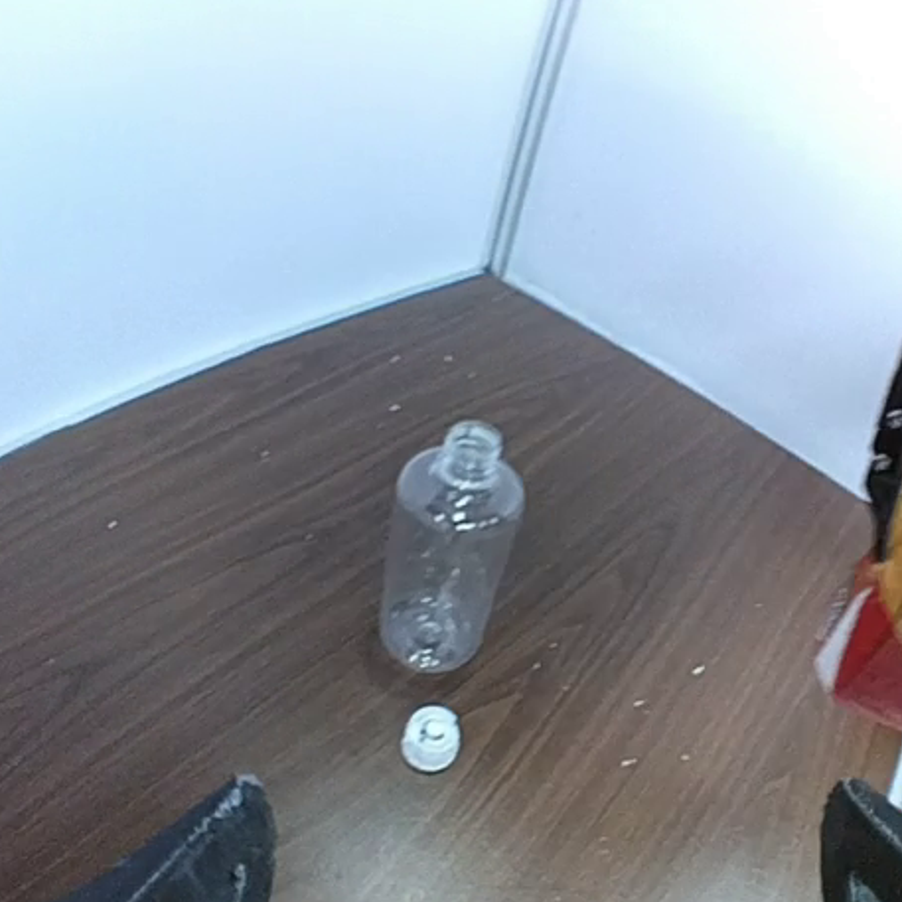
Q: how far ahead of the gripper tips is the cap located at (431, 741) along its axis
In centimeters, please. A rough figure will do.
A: Approx. 20cm.
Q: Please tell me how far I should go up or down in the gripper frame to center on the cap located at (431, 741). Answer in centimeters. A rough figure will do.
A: Down by 20cm.
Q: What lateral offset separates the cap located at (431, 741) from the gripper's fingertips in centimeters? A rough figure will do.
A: Left by 7cm.
